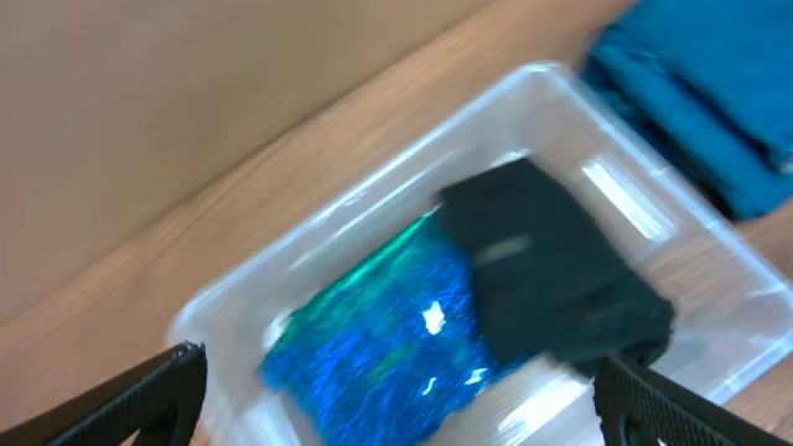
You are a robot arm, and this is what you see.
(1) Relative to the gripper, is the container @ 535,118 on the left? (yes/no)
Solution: No.
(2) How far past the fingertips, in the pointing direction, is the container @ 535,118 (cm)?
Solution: ~30.8 cm.
